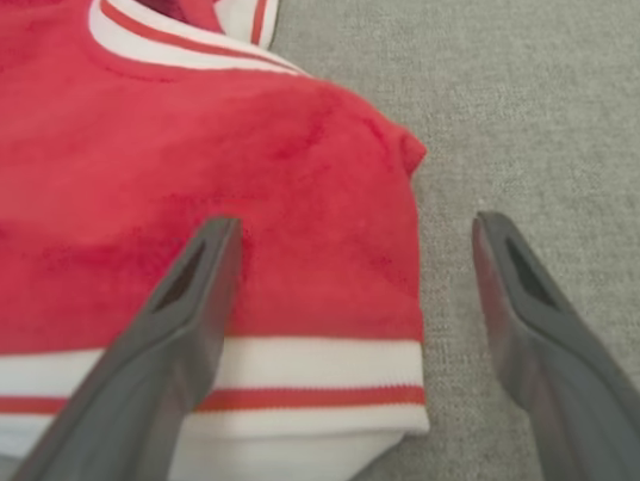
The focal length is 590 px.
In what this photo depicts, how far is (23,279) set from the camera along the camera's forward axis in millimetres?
116

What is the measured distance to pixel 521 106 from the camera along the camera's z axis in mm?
164

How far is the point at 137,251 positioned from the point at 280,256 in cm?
2.7

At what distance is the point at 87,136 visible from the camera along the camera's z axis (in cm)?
13.8

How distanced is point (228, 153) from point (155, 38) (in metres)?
0.057

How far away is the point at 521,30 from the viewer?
18.8 cm

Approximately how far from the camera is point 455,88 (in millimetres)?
173

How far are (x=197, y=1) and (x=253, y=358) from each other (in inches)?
5.02

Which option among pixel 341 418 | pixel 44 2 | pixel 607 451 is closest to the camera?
pixel 607 451

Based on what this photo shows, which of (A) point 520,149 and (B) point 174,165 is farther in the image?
(A) point 520,149

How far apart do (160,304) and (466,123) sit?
10.6cm

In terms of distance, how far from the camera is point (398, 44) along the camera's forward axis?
191mm

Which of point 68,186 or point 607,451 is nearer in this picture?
point 607,451

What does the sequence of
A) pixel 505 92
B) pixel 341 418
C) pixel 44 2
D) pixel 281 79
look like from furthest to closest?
pixel 44 2 > pixel 505 92 > pixel 281 79 > pixel 341 418

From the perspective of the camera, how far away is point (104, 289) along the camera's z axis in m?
0.115

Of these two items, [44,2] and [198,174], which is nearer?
[198,174]

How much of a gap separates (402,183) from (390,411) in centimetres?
4.8

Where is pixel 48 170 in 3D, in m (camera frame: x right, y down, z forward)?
(-0.058, -0.015, 0.131)

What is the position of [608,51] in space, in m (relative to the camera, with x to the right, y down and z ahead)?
(0.092, -0.060, 0.176)

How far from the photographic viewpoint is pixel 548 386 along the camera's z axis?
7.5 cm

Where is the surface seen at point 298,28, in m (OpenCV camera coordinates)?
(-0.007, -0.076, 0.207)

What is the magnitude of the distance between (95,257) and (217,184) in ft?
0.089

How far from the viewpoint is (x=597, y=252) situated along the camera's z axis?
0.131m
